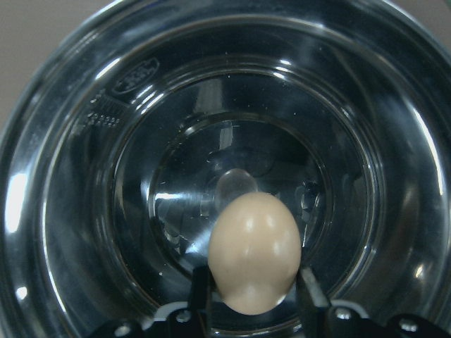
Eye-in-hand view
the tan egg distance from fingertips:
1.3 in
